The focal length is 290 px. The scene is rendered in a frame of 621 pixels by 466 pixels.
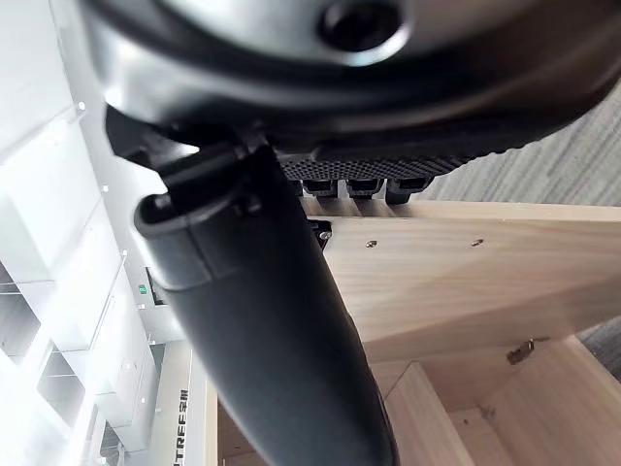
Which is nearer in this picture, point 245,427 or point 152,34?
point 152,34

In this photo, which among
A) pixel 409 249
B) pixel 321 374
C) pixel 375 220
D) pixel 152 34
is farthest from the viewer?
pixel 409 249

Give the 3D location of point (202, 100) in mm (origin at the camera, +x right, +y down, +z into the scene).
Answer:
(-19, -23, 49)

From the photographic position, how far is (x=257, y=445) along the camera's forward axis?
7.0 centimetres

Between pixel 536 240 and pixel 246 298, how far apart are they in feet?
0.817

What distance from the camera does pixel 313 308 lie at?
0.203 feet

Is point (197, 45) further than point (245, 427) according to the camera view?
No

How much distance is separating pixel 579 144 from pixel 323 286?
92.7cm

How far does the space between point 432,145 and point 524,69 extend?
0.062 feet

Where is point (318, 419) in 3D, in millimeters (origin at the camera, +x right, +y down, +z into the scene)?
(0, 41, 66)

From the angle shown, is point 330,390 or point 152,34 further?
point 330,390

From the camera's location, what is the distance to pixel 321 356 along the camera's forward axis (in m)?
0.063

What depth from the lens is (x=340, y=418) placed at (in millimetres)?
68

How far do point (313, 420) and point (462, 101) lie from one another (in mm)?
72

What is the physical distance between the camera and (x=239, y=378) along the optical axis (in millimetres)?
62

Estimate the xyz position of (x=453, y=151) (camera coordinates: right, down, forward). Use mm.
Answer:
(30, -19, 65)

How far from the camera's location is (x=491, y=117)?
0.055 m

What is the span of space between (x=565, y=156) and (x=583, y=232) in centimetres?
67.2

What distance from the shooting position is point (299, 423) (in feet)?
0.216

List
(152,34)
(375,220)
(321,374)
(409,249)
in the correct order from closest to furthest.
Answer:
(152,34) < (321,374) < (375,220) < (409,249)

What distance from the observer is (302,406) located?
64 mm

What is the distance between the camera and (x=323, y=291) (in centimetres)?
6.5
